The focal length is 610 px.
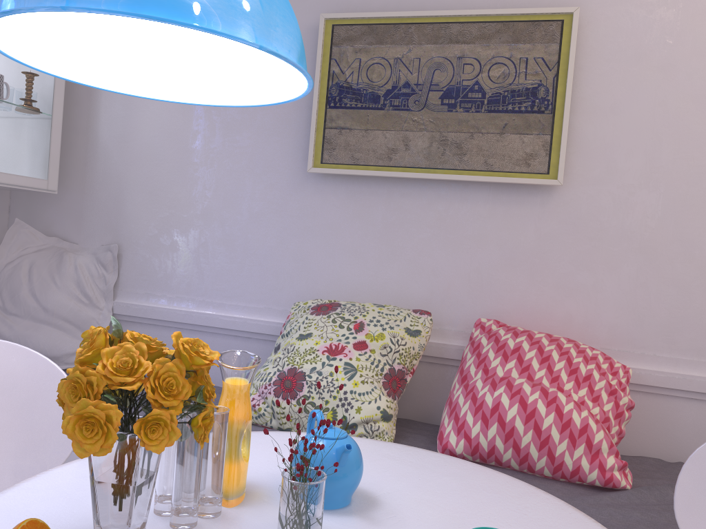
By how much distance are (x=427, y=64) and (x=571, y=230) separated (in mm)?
816

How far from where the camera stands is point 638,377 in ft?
7.03

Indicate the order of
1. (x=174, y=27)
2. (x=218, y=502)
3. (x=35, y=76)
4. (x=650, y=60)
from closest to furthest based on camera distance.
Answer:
(x=218, y=502)
(x=174, y=27)
(x=650, y=60)
(x=35, y=76)

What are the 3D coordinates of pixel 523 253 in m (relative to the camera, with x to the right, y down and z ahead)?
(0.63, -0.04, 2.27)

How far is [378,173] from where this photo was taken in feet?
7.73

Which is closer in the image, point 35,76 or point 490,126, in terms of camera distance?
point 490,126

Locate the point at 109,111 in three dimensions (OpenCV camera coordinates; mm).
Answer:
(-1106, -695, 2783)

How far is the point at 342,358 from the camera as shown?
204 cm

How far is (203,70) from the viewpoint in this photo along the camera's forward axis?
4.52 ft

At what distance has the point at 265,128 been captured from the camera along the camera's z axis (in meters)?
2.56

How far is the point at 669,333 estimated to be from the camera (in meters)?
2.14

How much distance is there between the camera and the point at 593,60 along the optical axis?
2.20 m

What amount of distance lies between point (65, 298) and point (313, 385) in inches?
52.7

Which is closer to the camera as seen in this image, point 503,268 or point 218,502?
point 218,502

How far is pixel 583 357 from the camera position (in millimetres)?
1982

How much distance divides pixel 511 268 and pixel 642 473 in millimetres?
804

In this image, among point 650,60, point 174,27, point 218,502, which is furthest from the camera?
point 650,60

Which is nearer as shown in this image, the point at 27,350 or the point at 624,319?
the point at 27,350

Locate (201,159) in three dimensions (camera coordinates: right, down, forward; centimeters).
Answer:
(-66, -46, 265)

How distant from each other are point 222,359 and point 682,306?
169 cm

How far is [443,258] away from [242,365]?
1.32m

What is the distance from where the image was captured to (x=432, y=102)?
2.30 meters

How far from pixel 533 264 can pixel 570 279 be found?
14 cm
